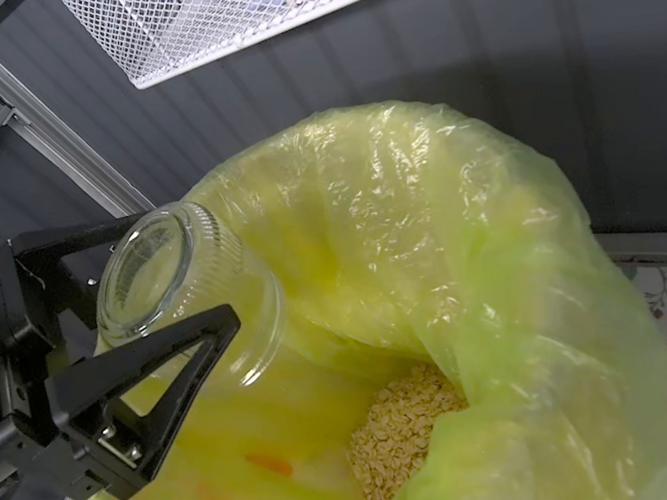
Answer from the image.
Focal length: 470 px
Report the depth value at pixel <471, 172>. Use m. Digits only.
0.228
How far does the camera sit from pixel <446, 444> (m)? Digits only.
0.170
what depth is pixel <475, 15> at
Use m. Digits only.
0.363
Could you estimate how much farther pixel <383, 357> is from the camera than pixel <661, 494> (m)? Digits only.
0.243
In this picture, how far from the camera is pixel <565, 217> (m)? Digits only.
0.186
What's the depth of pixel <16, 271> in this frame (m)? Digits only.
0.185
